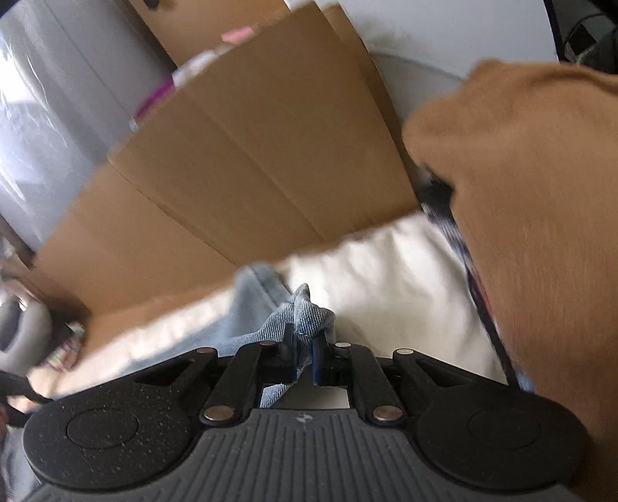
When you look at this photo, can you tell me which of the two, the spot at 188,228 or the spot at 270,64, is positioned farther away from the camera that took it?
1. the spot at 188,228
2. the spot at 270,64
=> 1.
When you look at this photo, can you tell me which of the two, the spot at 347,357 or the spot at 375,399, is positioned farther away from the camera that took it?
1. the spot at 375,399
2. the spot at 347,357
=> 2.
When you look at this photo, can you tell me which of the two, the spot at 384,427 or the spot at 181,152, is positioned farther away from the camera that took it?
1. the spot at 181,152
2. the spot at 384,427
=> 1.
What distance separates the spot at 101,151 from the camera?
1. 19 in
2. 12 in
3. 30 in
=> 2.
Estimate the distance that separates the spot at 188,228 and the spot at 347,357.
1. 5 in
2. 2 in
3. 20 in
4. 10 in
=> 4.
